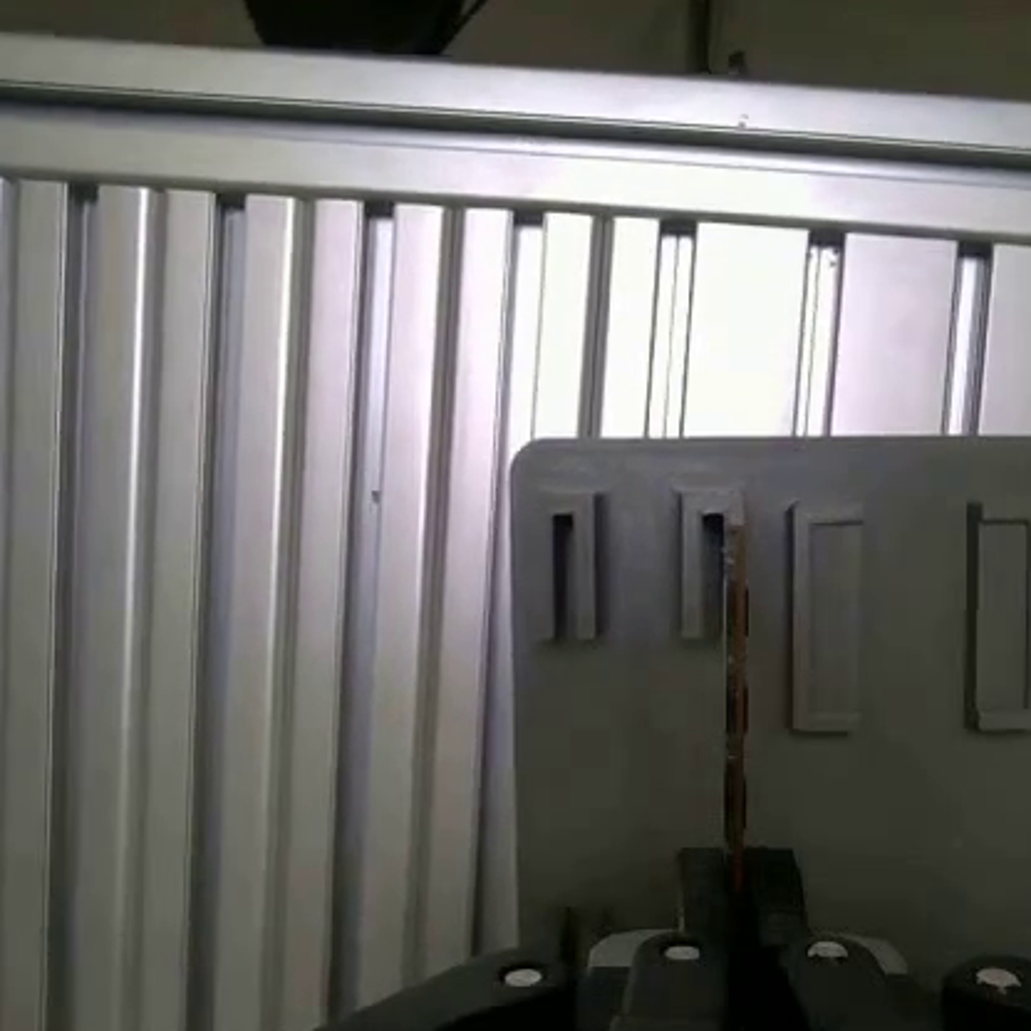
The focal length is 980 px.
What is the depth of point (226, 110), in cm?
25.6
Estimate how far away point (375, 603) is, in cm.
26.5
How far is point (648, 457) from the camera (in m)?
0.25
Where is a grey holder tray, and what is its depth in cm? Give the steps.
Location: (1022, 643)
Opposite edges: (940, 439), (940, 970)
Apparent size = 970 − 439 = 531 px
True size ≈ 14.2 cm
Distance = focal length × true size / apparent size = 980 × 14.2 / 531 = 26.2 cm
